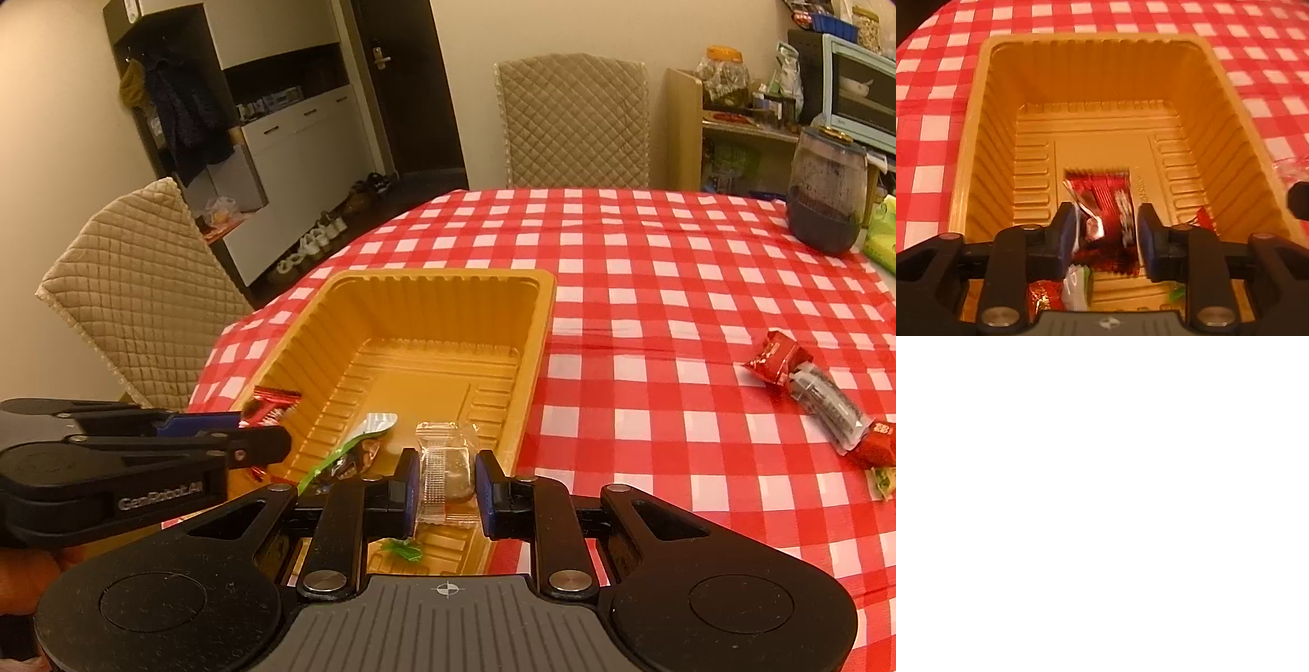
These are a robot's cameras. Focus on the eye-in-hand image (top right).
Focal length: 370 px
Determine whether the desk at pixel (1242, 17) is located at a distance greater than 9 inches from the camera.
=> yes
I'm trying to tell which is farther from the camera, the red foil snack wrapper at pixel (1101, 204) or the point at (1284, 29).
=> point at (1284, 29)
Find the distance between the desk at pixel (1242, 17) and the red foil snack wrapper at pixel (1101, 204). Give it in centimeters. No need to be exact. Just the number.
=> 48
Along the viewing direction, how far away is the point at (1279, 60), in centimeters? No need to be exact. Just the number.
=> 44
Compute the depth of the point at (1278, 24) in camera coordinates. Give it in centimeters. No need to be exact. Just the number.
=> 50
